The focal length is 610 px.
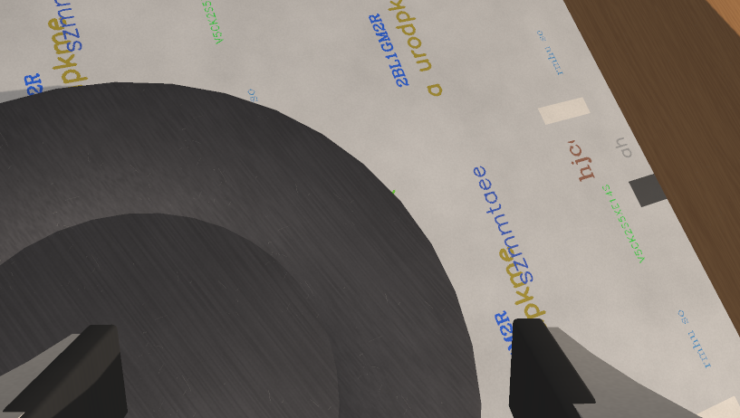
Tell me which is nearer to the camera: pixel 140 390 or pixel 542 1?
pixel 140 390

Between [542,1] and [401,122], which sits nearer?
[401,122]

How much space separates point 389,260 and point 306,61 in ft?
0.348

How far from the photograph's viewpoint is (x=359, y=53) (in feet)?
0.973

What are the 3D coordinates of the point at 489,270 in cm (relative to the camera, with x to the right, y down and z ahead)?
(5.3, 2.7, 27.2)

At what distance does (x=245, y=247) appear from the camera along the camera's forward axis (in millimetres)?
247

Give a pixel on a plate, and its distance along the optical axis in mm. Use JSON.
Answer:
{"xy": [216, 264], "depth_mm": 242}

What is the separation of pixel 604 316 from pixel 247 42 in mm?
208

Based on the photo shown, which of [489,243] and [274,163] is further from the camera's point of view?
[489,243]

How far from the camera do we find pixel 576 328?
27.1 cm

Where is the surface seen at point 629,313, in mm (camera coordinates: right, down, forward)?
(120, 48, 280)

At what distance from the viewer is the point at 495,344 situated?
0.854ft

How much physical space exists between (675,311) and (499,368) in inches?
3.74

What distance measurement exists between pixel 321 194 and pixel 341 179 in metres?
0.011

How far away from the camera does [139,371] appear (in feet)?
0.728

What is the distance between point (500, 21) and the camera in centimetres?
32.3

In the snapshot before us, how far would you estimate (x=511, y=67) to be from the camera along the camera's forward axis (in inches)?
12.37

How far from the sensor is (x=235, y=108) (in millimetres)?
256
